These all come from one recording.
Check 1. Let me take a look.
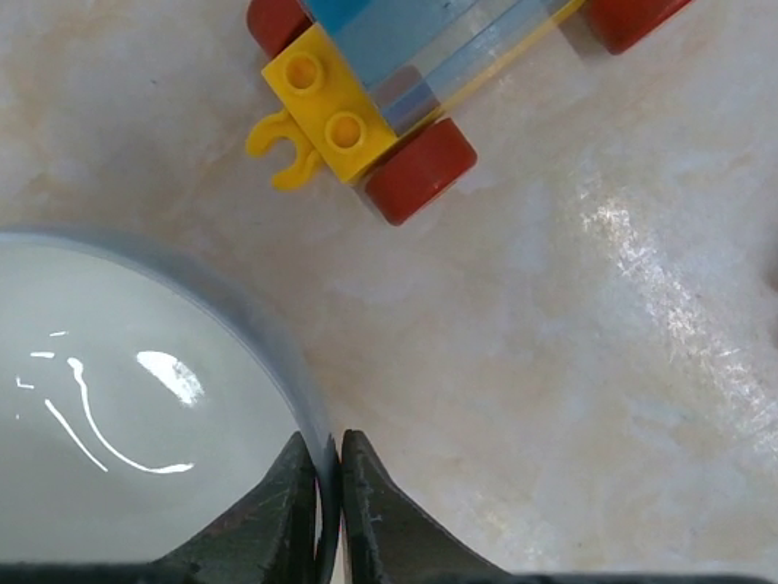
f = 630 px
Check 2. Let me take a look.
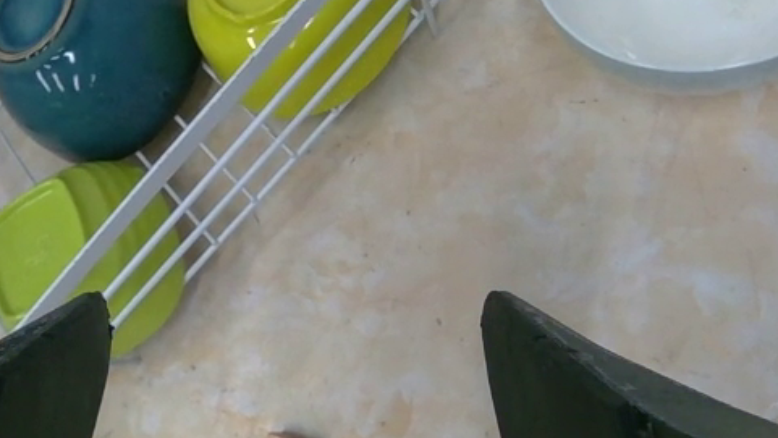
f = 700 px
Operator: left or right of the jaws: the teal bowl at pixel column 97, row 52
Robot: Left.
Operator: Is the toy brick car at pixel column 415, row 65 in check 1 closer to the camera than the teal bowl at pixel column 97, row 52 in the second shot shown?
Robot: Yes.
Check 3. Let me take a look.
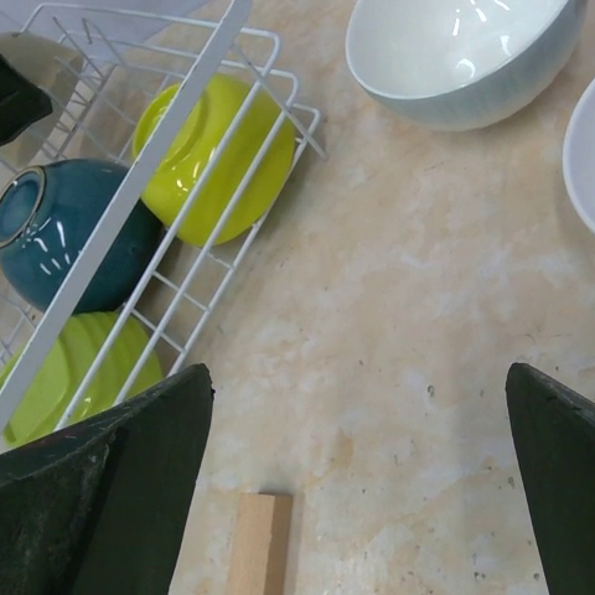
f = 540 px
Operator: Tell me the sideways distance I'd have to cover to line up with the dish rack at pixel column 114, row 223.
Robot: 116 millimeters left.
